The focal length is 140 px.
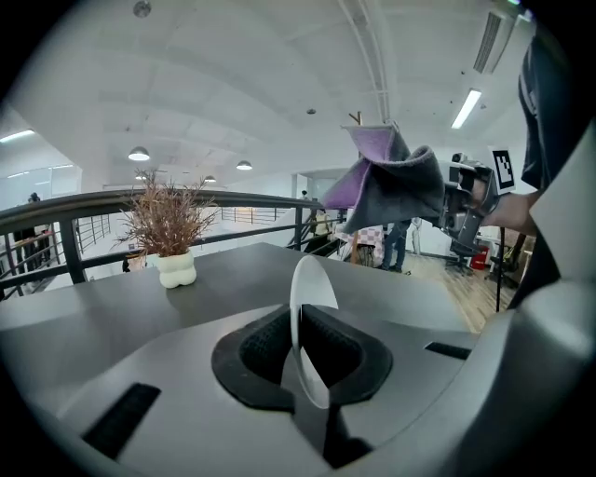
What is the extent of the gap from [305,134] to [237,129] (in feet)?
7.44

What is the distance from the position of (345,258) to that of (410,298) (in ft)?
8.02

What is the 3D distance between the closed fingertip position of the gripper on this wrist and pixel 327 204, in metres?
0.14

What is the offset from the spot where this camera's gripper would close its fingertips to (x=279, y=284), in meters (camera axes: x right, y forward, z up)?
(-0.054, 0.239, -0.073)

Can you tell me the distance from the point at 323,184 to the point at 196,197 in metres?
5.50

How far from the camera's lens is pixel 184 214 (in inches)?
10.54

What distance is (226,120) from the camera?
3.26 metres

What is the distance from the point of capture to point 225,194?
0.66 metres

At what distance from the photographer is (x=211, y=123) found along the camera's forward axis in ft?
10.58

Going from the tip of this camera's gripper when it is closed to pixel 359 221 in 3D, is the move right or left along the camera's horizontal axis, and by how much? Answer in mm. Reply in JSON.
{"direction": "right", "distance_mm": 85}

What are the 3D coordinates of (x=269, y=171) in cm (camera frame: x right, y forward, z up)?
(-107.4, 508.4, 245.0)

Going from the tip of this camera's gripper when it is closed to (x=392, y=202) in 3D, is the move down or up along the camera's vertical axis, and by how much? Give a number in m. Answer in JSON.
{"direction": "up", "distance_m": 0.102}

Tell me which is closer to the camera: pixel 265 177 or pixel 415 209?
pixel 415 209

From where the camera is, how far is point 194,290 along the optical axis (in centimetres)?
28.1

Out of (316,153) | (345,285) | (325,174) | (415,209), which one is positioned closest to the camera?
(415,209)

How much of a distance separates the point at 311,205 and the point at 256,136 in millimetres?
4658

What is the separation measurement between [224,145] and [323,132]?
3.77 m

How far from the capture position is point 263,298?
0.28m

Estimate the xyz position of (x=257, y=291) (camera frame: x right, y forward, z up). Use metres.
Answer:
(-0.094, 0.312, -0.131)

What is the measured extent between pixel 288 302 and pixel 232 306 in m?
0.11

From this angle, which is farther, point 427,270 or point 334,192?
point 427,270

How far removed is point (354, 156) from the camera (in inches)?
138.05

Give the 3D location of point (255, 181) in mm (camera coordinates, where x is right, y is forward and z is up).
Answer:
(-1770, 5600, 2300)

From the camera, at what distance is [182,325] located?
176 mm

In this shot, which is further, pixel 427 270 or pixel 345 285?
pixel 427 270

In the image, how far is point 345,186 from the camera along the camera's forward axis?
0.19m

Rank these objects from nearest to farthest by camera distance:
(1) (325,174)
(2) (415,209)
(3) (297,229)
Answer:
1. (2) (415,209)
2. (3) (297,229)
3. (1) (325,174)
